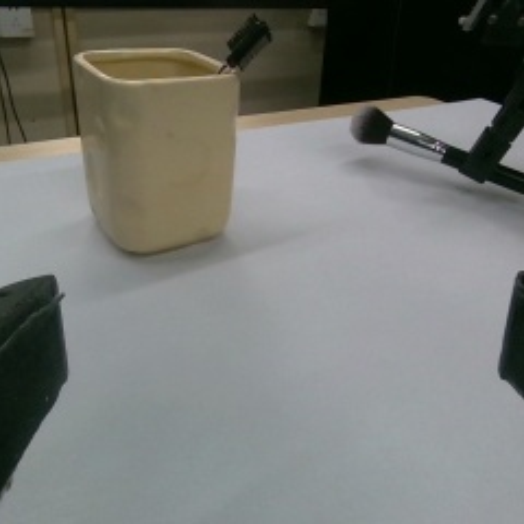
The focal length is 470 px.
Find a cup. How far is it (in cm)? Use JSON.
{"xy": [156, 147], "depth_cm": 25.8}
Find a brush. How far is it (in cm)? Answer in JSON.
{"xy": [431, 147], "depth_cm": 40.9}
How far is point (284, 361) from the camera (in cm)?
23.3
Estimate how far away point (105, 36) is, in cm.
142.0
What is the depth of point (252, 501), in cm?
17.4
